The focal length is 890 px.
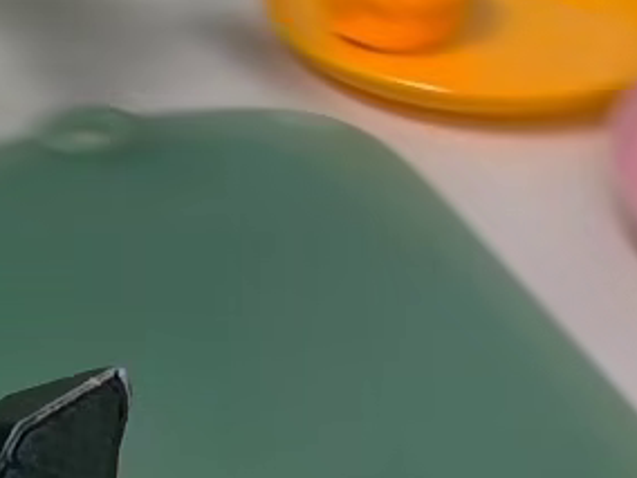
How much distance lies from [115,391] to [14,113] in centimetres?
29.5

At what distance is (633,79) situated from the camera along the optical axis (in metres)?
0.371

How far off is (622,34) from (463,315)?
219 mm

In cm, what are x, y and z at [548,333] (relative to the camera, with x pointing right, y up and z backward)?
(7.1, -2.9, -27.0)

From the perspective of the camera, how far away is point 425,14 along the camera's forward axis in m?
0.400

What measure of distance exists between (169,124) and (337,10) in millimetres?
97

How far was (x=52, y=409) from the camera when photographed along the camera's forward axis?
8.3cm

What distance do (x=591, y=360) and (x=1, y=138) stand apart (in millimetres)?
236

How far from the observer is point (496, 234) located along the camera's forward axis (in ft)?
1.024

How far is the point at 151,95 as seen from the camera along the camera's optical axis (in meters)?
0.386

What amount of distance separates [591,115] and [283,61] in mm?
137

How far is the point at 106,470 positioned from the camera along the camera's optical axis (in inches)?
3.58

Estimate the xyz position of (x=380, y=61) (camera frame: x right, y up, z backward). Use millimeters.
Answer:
(27, 78, -402)

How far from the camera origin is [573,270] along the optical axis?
0.295m

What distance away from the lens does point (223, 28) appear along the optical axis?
0.438 metres

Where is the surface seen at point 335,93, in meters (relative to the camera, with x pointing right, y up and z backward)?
(0.007, 0.061, -0.386)

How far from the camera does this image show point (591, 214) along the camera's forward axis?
0.320 meters

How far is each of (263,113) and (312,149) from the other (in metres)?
0.034
